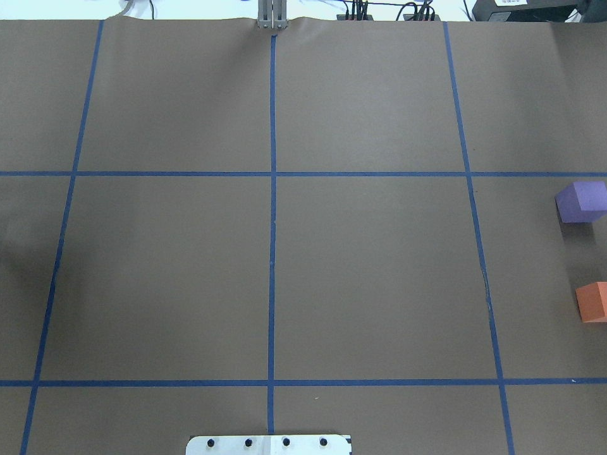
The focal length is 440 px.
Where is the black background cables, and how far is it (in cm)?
(360, 7), 113.1 cm
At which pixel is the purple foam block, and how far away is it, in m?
(583, 201), 0.818 m
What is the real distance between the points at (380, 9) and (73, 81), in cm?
80.9
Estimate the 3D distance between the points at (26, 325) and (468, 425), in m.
0.79
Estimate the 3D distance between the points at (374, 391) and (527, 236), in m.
0.43
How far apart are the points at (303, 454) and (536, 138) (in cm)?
78.1
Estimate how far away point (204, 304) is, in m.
0.81
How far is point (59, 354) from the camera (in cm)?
76.7
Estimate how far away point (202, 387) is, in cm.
75.8
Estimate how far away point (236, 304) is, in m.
0.81
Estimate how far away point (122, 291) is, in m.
0.81
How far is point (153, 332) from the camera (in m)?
0.79
